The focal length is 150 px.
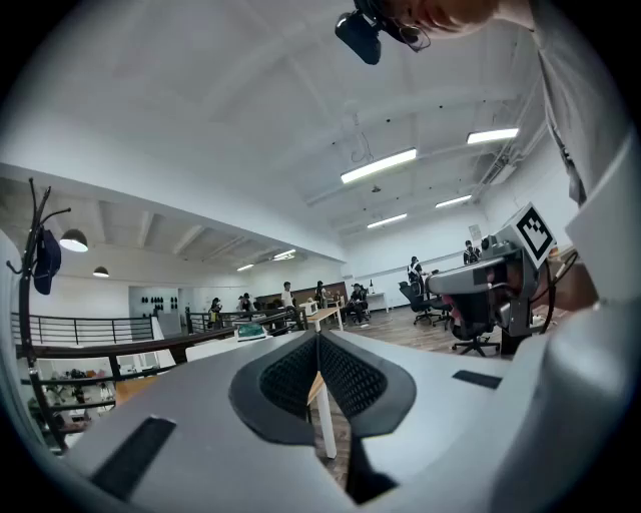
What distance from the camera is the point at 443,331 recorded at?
2208 mm

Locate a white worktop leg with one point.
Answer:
(326,426)

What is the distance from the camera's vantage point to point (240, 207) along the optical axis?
1802 mm

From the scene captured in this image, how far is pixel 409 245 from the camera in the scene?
190.37 inches

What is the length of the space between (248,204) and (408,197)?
14.448 ft

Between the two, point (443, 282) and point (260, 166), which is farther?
point (260, 166)

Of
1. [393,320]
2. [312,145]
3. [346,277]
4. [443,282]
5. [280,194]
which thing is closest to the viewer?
[443,282]

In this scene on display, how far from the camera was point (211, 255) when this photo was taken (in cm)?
496.4

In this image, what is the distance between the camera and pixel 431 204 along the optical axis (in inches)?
171.12

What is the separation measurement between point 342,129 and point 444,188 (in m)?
3.829

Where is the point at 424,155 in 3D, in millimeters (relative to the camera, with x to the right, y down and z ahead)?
(2217, -2125, 2450)

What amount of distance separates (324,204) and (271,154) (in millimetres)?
1894

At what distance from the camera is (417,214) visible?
4.754 metres

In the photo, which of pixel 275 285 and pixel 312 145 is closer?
pixel 312 145

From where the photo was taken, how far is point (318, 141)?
2224mm

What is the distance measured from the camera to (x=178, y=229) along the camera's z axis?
10.957 feet

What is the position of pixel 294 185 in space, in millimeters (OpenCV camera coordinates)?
(-532, -1580, 3168)

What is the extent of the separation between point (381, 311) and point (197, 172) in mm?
5832
